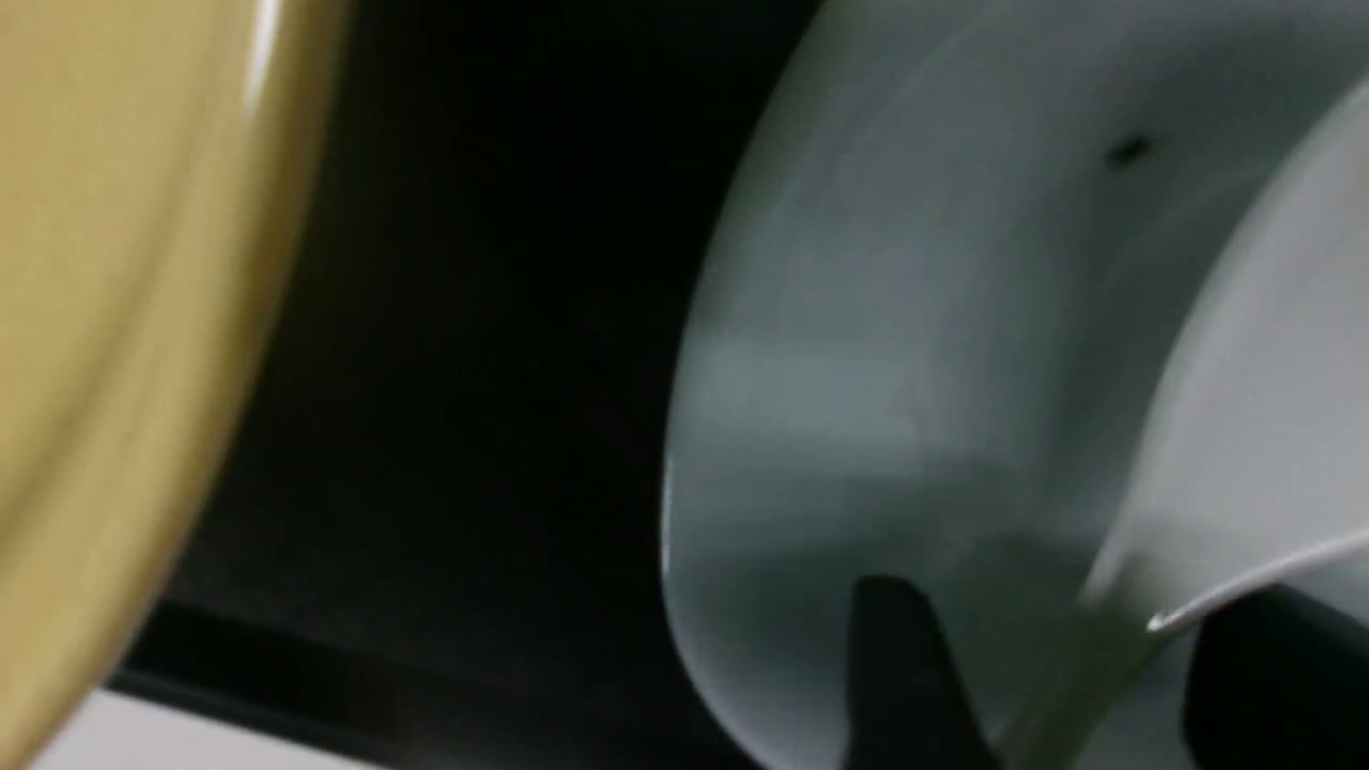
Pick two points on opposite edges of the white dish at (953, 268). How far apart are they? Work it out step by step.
Actual size: about 5.5 cm
Opposite edges: (728, 200), (1139, 425)
Size in the image = sqrt((1139 - 728)^2 + (425 - 200)^2) = 469 px
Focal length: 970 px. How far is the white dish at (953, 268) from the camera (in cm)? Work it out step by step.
Depth = focal length * actual size / size in the image = 970 * 5.5 / 469 = 11.4 cm
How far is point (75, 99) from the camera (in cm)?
12.4
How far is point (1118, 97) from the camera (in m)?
0.099
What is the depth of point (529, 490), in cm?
14.0
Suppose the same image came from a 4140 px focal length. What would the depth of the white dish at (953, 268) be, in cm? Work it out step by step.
Depth = focal length * actual size / size in the image = 4140 * 5.5 / 469 = 48.6 cm
